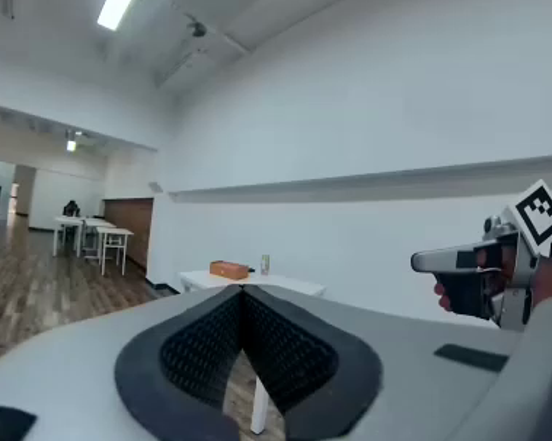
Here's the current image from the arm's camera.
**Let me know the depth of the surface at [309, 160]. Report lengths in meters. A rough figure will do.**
1.6

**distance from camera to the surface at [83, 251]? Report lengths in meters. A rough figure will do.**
4.1

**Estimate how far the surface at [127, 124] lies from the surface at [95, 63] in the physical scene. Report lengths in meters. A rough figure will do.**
1.0

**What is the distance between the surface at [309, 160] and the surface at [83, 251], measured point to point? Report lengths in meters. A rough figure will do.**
5.5

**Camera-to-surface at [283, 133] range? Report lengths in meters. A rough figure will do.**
1.7

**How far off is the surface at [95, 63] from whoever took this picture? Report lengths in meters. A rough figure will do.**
1.9

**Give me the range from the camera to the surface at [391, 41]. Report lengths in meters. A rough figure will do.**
1.2

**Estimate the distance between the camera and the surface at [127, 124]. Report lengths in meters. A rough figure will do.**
2.5

